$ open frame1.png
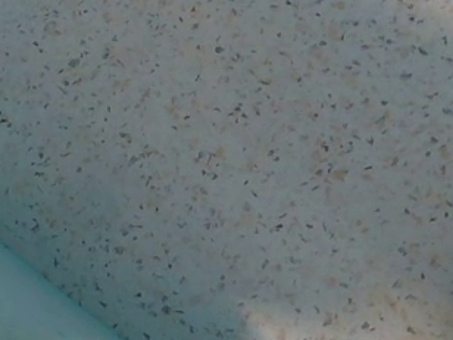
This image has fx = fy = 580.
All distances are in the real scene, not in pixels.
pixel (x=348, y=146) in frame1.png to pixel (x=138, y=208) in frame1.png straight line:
8.1 cm
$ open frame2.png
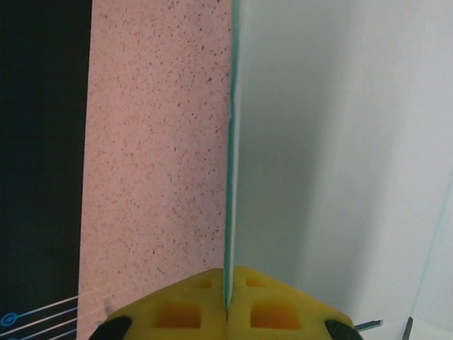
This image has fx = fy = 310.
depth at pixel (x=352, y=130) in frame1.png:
21.9 cm
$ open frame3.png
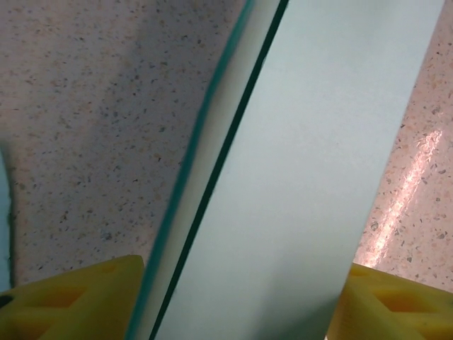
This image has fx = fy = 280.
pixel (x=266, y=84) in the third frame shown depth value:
6.9 cm
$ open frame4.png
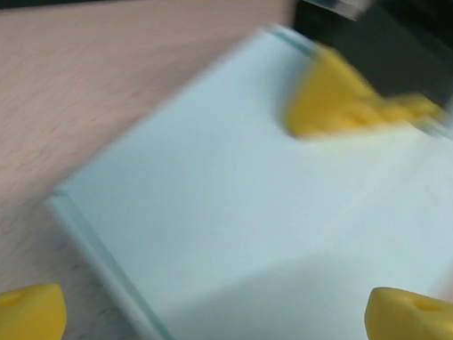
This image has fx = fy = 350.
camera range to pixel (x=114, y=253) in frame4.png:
14.2 cm
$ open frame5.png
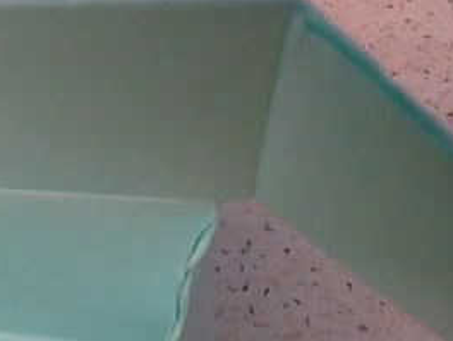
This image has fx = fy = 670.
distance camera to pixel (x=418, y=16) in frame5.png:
28.4 cm
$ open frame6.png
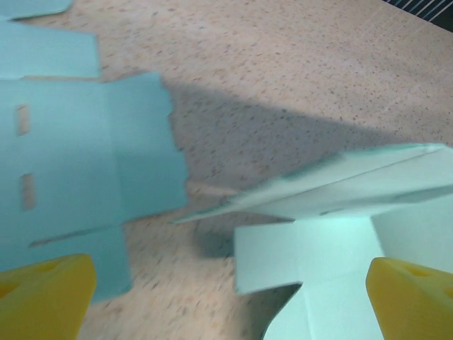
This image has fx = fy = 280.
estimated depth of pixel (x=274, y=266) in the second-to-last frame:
21.4 cm
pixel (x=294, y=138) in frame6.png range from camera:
24.5 cm
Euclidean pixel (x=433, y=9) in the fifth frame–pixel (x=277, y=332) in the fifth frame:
15.7 cm
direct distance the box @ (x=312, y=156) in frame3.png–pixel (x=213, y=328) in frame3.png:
5.0 cm
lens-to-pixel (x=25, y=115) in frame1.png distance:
24.0 cm
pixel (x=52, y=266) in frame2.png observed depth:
40.6 cm
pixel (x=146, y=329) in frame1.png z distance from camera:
20.5 cm
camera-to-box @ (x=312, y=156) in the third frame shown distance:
6.9 cm
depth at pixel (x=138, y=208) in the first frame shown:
22.0 cm
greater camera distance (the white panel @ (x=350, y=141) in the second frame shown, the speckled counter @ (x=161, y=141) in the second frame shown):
The speckled counter
